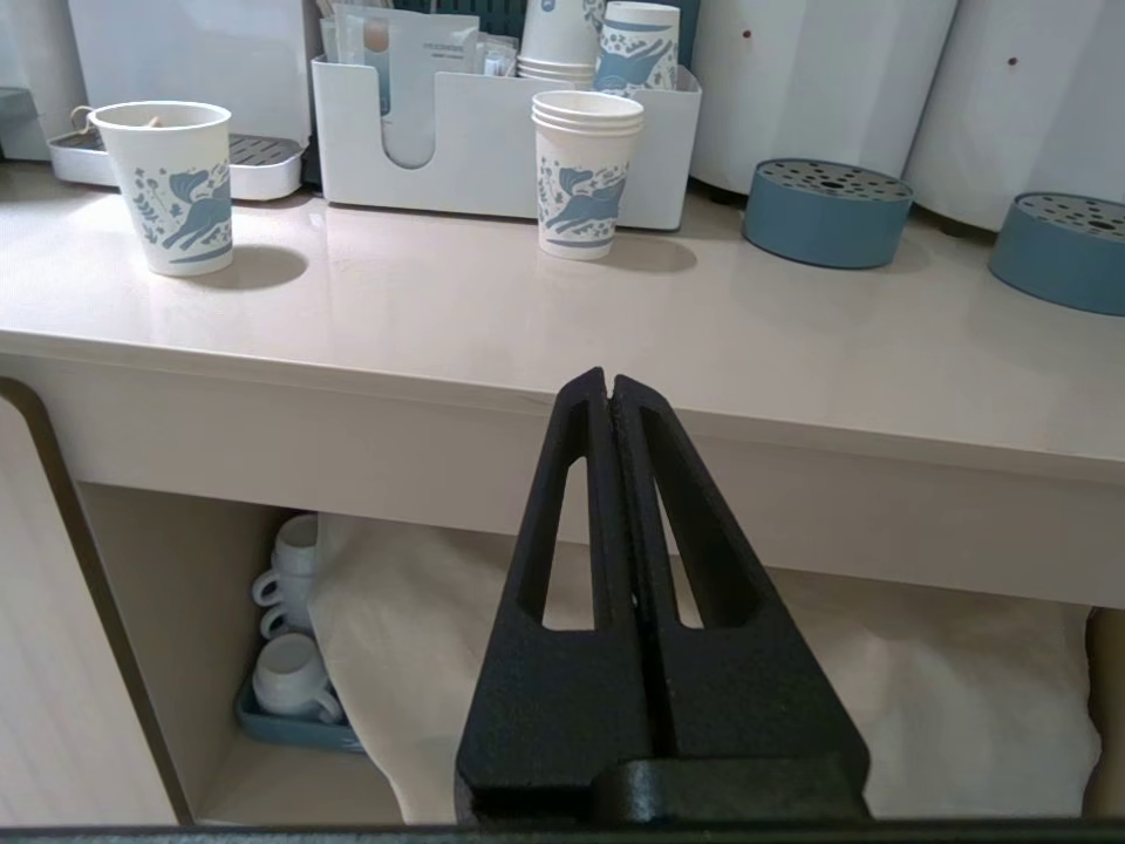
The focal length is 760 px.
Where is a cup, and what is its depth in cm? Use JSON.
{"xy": [164, 136], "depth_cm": 41.7}
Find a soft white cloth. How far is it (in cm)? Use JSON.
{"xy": [956, 669], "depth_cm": 62.8}
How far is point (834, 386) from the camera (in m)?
0.410
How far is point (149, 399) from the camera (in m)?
0.417
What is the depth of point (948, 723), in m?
0.633
